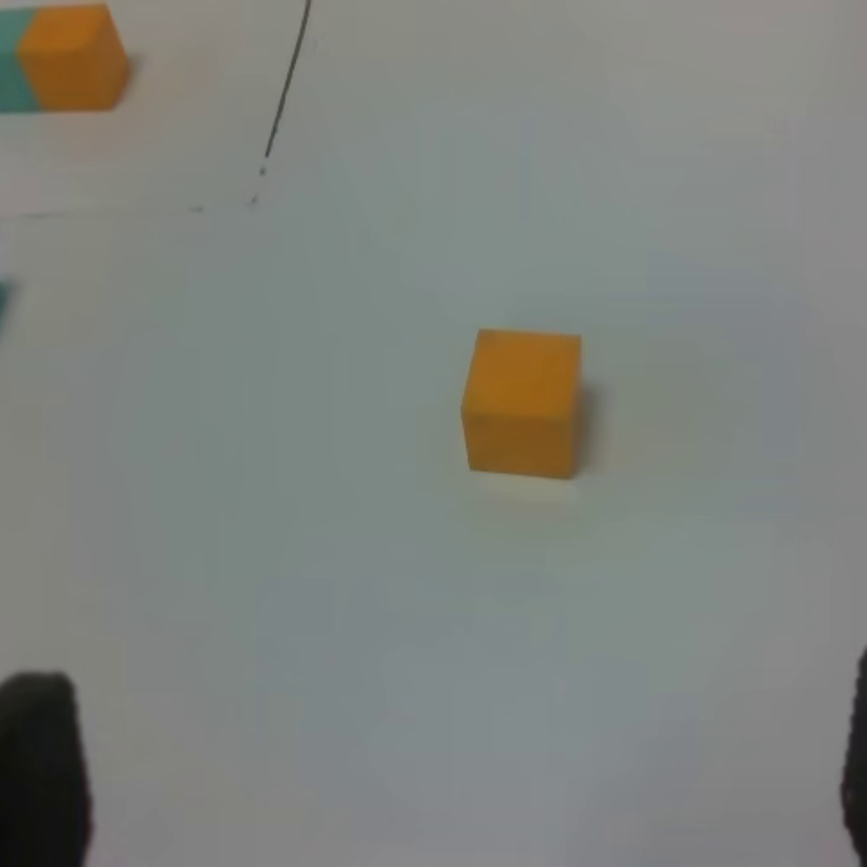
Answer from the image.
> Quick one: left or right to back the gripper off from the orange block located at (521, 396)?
left
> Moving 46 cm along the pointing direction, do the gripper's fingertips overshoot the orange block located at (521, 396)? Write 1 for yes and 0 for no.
1
